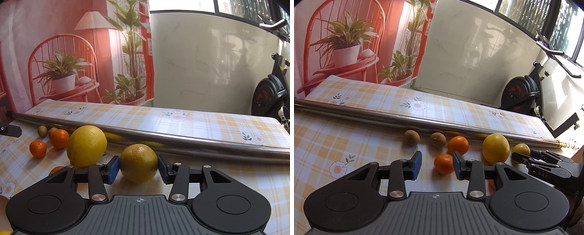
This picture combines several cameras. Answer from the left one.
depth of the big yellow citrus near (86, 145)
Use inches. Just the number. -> 6.4
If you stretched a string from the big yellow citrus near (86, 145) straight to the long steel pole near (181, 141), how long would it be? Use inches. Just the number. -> 4.9
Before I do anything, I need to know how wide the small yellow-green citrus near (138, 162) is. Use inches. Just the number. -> 1.4
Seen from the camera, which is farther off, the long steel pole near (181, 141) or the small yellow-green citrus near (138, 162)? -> long steel pole
